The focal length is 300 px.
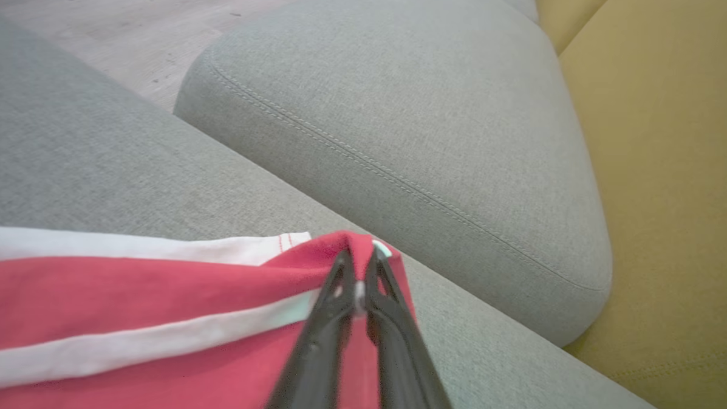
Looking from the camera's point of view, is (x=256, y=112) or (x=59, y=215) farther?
(x=256, y=112)

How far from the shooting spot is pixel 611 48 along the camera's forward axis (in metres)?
0.748

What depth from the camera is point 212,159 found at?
0.184 metres

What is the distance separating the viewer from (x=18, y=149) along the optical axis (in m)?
0.135

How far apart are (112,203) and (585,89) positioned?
92.2cm

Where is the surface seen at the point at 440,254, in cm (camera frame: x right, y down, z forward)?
(8.3, 5.5, 32.1)

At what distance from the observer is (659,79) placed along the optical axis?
1.716ft

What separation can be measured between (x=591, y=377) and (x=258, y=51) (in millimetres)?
412

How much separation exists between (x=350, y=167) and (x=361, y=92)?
0.087 metres

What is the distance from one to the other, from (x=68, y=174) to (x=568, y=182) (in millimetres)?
480

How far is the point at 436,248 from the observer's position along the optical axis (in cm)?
31.9

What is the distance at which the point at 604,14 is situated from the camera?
0.892 m

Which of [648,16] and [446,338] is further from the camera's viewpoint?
[648,16]

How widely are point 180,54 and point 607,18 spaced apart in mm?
1185

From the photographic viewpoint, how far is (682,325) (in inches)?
11.47

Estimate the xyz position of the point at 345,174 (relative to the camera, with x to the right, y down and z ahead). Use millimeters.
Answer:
(-18, -30, 310)

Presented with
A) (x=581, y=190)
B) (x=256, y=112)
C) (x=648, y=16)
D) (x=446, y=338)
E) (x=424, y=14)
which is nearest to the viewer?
(x=446, y=338)

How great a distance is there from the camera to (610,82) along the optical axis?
660 mm

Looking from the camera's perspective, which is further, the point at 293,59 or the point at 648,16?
the point at 648,16

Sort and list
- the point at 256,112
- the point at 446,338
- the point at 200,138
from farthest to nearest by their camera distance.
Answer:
the point at 256,112 > the point at 200,138 > the point at 446,338

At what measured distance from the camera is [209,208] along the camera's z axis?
15.9 centimetres

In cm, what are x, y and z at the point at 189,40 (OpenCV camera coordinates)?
(-50.9, -48.0, 90.1)

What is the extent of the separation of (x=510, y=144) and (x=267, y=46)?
30.2 centimetres
